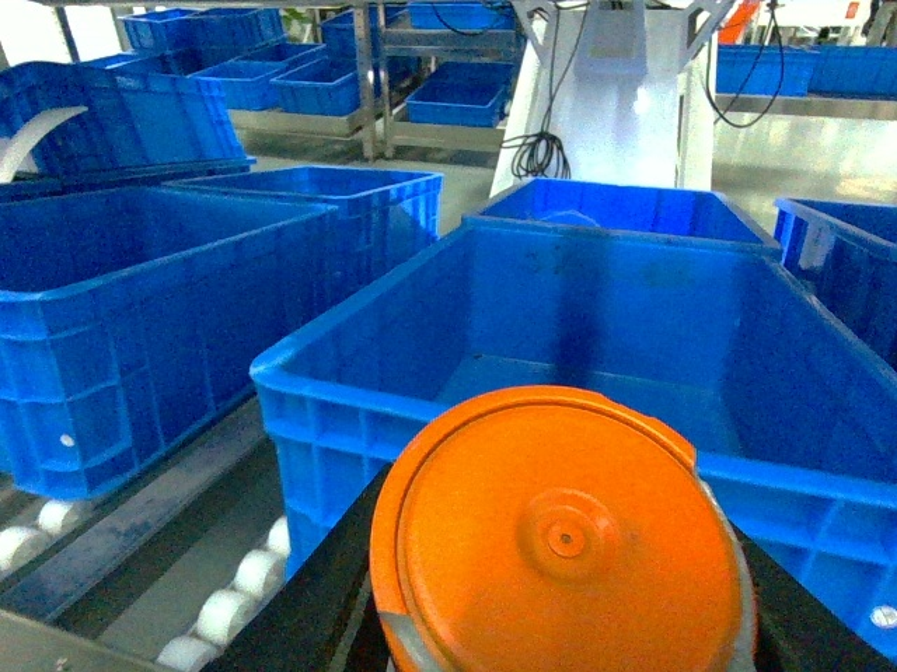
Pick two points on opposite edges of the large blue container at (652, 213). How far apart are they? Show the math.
Physical size ≈ 35.8 cm
Edges: (501, 194), (760, 227)
Size in pixels = √((760 − 501)² + (227 − 194)²) = 261 px
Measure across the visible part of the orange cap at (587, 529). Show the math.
Physical size ≈ 4.0 cm
Edges: (373, 529), (726, 529)
Size in pixels = 726 − 373 = 353 px
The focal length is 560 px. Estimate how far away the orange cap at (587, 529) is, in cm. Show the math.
Depth = focal length × physical size ÷ size in pixels = 560 × 4.0 ÷ 353 = 6.3 cm
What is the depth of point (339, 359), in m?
0.353
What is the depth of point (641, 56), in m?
1.181
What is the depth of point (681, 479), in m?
0.068
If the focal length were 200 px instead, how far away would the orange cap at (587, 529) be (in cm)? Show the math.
Depth = focal length × physical size ÷ size in pixels = 200 × 4.0 ÷ 353 = 2.3 cm
